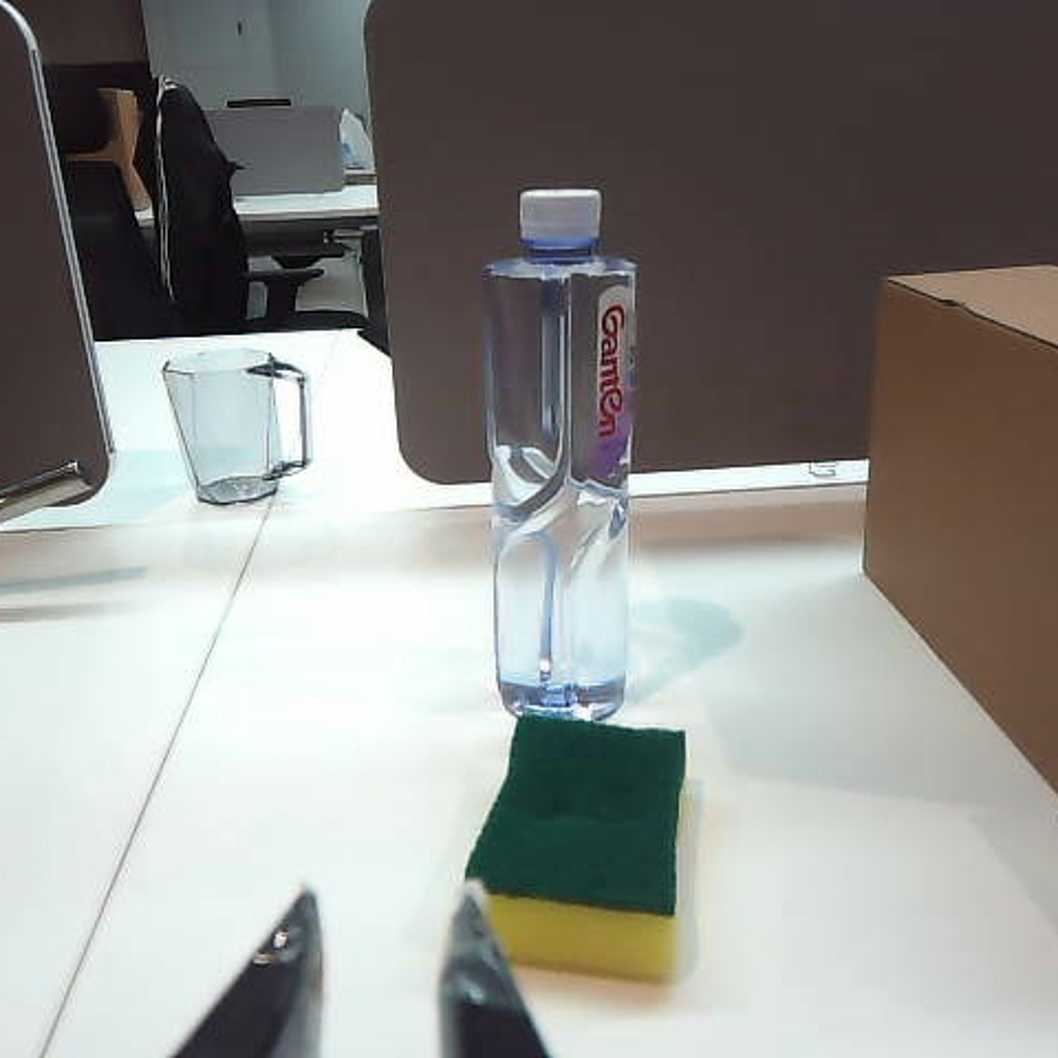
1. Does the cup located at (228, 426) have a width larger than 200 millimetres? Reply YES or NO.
NO
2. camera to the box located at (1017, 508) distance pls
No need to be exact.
41 centimetres
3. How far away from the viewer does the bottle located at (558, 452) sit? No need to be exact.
41 centimetres
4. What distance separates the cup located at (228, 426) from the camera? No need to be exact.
73 centimetres
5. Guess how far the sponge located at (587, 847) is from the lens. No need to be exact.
34 centimetres
